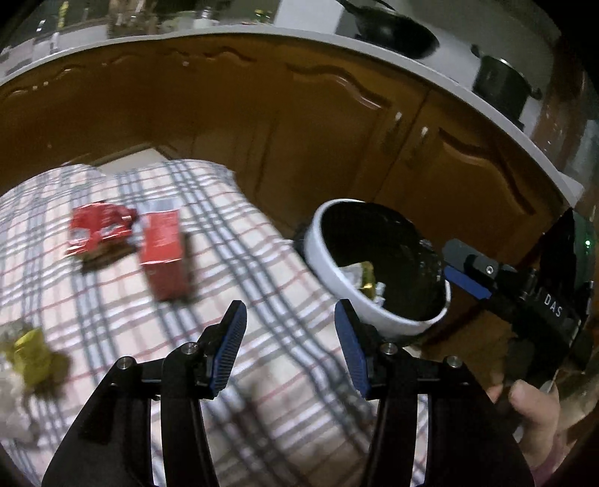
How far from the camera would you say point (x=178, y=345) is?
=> 0.16 meters
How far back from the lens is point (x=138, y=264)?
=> 0.19 meters
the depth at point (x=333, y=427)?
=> 0.13 meters
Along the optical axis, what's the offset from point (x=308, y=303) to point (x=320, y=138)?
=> 0.40 meters
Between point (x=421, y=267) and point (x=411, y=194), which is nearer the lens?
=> point (x=421, y=267)
